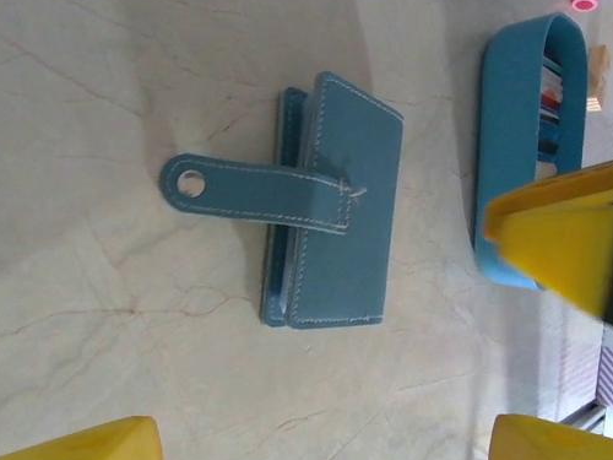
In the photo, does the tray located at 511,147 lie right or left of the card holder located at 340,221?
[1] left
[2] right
2
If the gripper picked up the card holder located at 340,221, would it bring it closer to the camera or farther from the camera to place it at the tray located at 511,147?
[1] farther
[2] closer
1
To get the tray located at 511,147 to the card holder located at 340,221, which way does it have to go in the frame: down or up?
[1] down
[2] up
1
